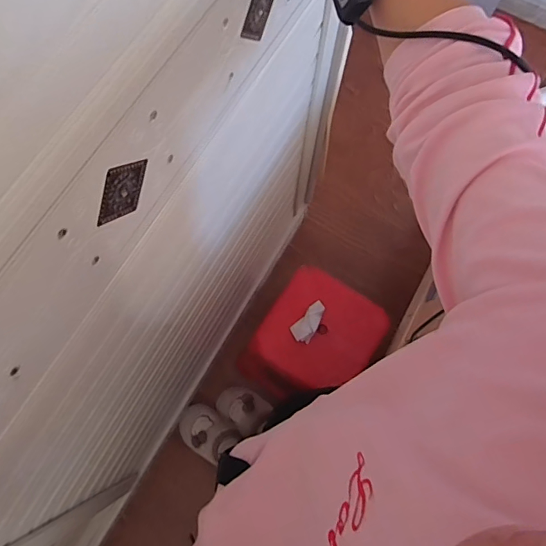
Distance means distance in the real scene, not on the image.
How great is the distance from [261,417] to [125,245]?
37.97 inches

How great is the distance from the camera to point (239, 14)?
17.55 inches

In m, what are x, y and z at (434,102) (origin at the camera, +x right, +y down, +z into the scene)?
(0.128, -0.135, 0.343)

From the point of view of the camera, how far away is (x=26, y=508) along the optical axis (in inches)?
23.76

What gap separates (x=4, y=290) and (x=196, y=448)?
3.534 feet

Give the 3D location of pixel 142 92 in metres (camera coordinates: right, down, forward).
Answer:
(-0.111, -0.154, 0.370)

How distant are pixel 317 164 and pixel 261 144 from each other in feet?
1.60

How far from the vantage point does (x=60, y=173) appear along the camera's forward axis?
1.045 ft

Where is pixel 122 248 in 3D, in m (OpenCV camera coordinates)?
(-0.162, -0.026, 0.465)

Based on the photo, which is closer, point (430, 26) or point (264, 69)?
point (430, 26)

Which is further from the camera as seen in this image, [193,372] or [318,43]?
[193,372]

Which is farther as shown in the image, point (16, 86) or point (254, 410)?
point (254, 410)

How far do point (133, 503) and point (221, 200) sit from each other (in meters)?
1.03

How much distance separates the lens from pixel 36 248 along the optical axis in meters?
0.34

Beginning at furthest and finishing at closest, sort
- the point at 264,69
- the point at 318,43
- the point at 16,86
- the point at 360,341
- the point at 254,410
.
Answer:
the point at 254,410 > the point at 360,341 > the point at 318,43 > the point at 264,69 > the point at 16,86

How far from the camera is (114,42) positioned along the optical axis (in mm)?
314

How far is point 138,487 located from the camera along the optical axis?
128.3 centimetres

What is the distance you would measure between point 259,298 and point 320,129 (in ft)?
2.09

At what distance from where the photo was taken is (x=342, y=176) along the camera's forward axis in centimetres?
151.4

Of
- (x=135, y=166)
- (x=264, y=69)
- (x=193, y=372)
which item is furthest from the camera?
(x=193, y=372)

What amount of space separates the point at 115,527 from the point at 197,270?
92.6cm

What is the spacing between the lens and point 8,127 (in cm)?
25.5

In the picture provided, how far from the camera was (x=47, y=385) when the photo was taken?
462 mm
